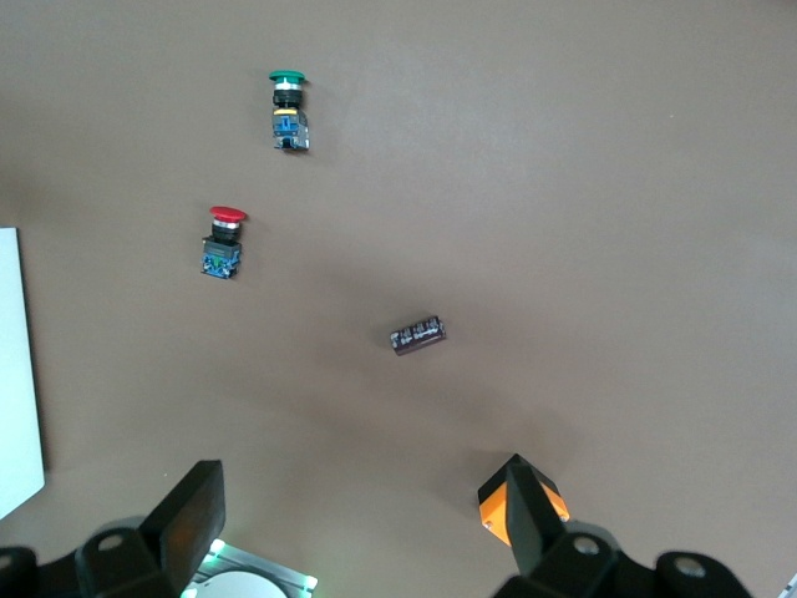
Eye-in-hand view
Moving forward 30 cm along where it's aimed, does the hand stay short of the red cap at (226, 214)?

yes

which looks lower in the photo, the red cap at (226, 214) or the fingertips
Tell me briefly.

In the photo, the fingertips appear lower than the red cap at (226, 214).

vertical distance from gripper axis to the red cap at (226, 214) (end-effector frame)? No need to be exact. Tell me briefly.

Just 11 cm up.

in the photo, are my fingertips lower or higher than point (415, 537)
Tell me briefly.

The fingertips are higher in the photo.

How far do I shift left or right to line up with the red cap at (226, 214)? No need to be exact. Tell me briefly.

That's 18 cm left.

